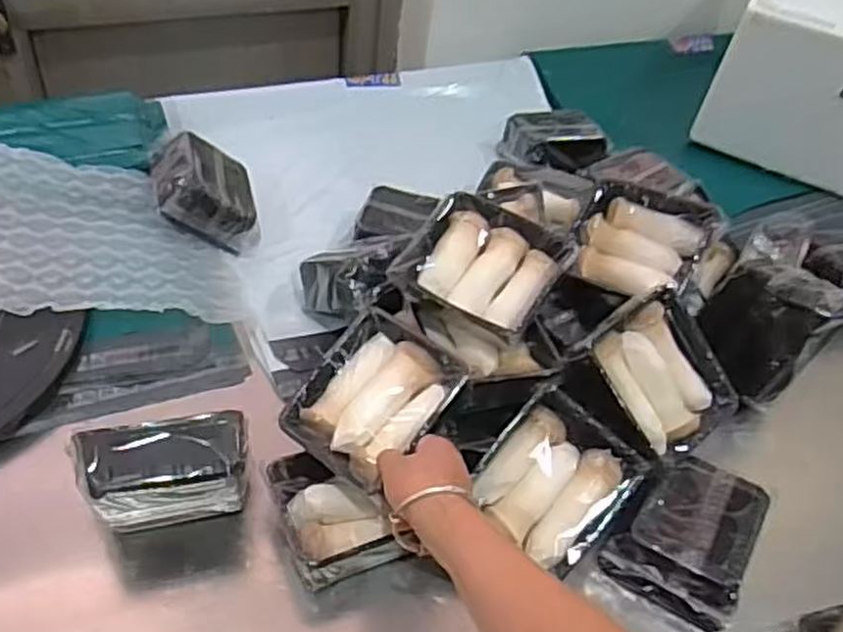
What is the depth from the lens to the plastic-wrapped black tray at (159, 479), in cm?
66.5
